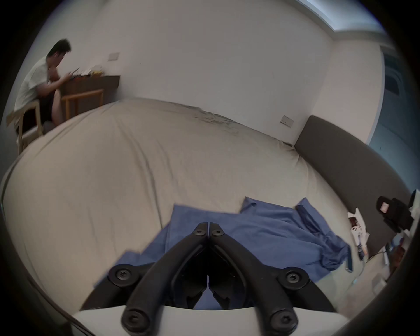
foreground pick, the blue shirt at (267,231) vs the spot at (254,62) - The blue shirt at (267,231)
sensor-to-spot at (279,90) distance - 102 cm
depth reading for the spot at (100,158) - 28 cm
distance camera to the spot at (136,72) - 91 cm
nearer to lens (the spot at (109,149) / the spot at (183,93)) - The spot at (109,149)
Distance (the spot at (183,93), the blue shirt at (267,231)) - 130 cm
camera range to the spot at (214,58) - 88 cm
